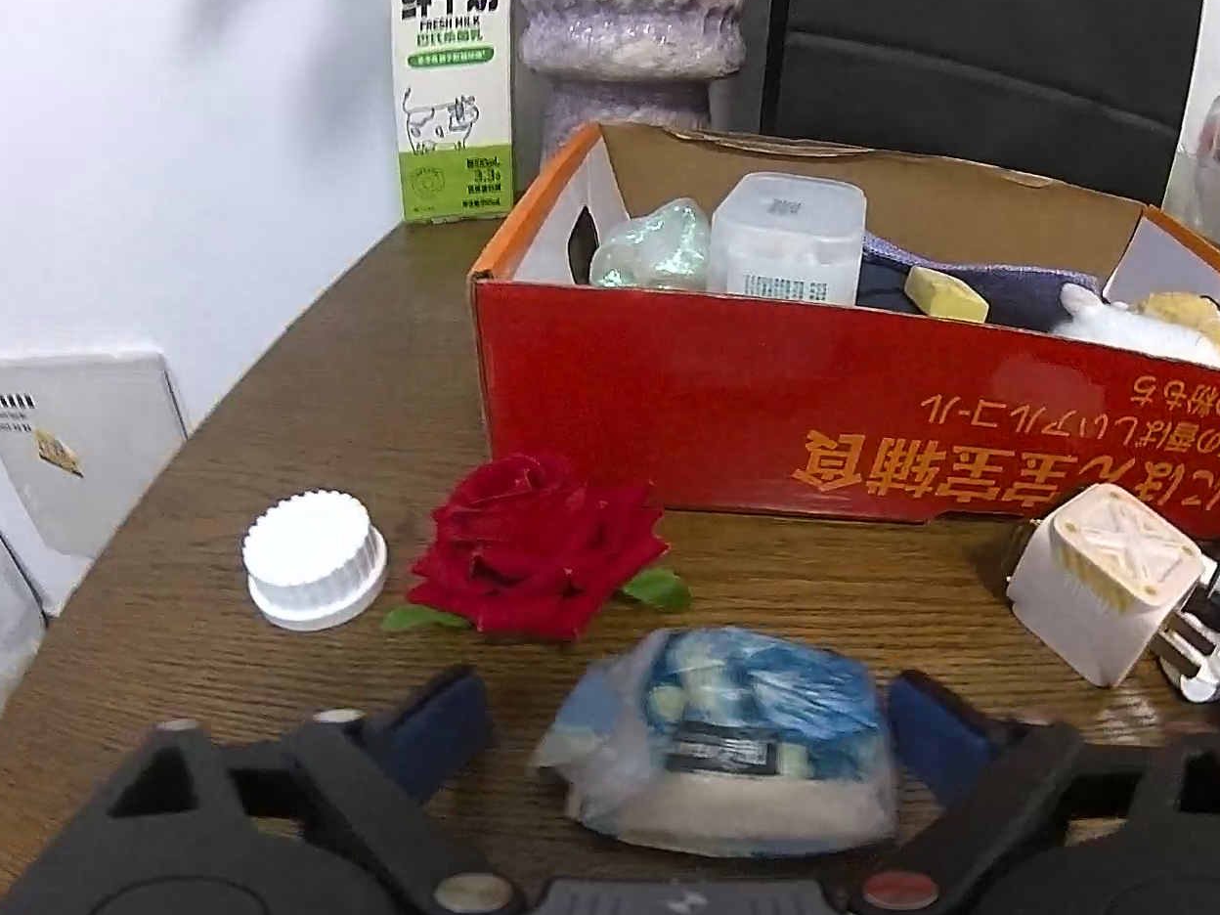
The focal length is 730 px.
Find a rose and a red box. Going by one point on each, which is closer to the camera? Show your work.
Rose: pixel (540, 545), depth ~ 16.2 cm
Red box: pixel (794, 423), depth ~ 19.3 cm
Compare the depths: 16.2 < 19.3
Closer: rose
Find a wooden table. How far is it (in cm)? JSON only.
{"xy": [206, 453], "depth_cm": 23.2}
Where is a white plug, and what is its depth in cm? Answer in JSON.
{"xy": [1101, 593], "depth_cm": 16.4}
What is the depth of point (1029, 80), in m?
0.345
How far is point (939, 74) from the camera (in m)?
0.348
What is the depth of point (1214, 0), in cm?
35.7
